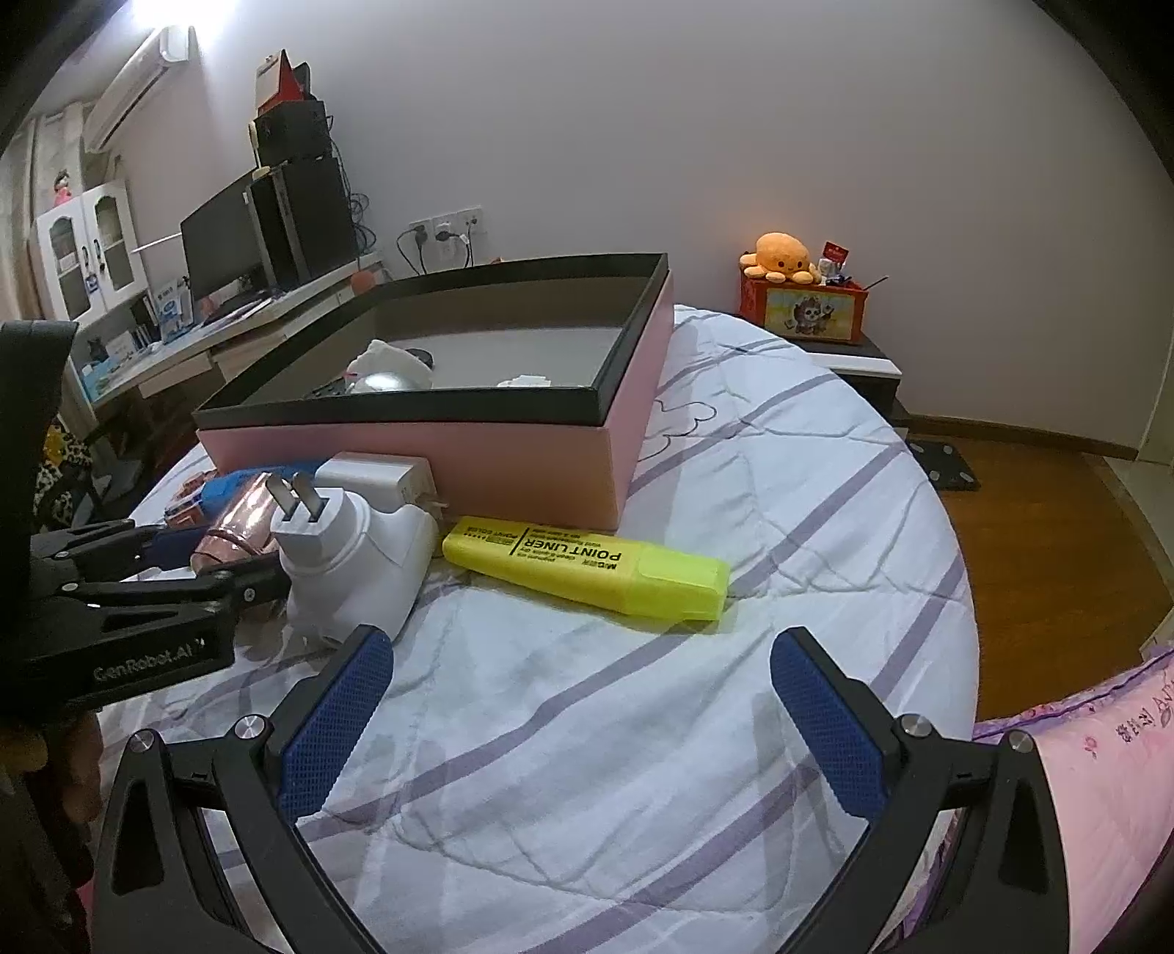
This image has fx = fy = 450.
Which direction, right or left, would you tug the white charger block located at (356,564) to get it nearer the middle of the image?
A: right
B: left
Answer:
A: right
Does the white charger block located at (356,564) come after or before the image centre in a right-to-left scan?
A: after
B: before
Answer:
A: after
